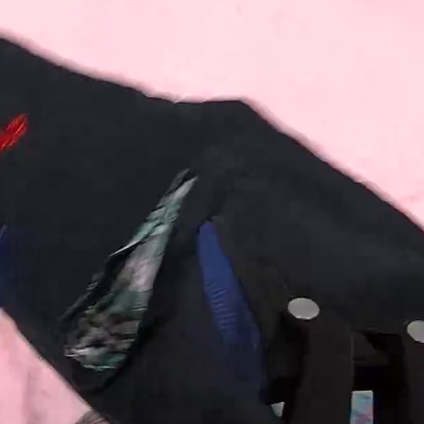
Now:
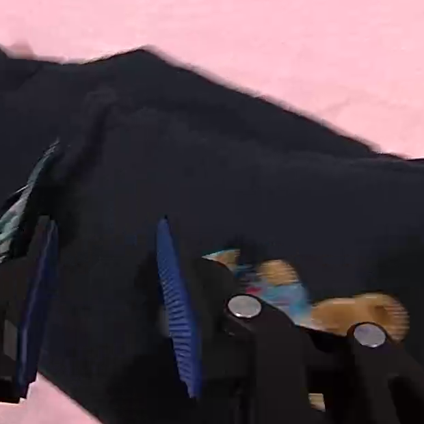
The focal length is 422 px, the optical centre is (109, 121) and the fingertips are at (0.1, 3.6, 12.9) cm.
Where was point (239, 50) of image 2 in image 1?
[325, 114]
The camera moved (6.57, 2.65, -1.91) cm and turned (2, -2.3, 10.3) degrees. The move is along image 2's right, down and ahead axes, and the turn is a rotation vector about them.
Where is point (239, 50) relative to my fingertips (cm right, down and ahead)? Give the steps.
Match in image 1: (325, 114)
Lens distortion: too large to triangulate
Depth ≈ 26.6 cm
Right of the camera ≈ 8.6 cm
Down from the camera ≈ -4.7 cm
Offset = (right, down, depth) - fingertips = (8.6, -4.7, 26.6) - (0.1, 3.6, 12.9) = (8.5, -8.3, 13.7) cm
Between the fingers? no
